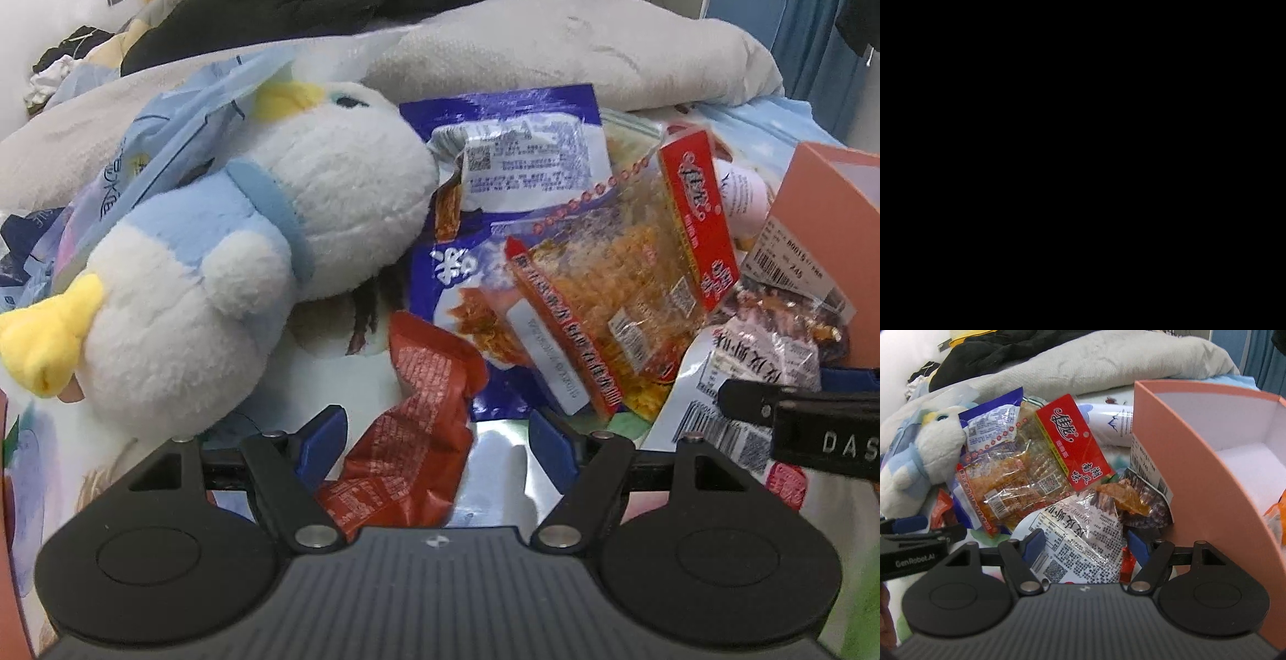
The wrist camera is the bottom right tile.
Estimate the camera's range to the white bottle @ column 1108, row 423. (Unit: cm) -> 23.5 cm
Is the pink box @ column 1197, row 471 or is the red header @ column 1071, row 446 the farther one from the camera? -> the red header
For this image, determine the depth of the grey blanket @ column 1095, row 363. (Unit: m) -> 0.353 m
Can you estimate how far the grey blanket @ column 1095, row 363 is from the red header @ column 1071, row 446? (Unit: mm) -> 271 mm
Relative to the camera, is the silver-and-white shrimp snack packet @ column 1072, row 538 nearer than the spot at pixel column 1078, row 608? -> no
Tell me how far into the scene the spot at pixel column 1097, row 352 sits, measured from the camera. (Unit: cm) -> 38.4 cm
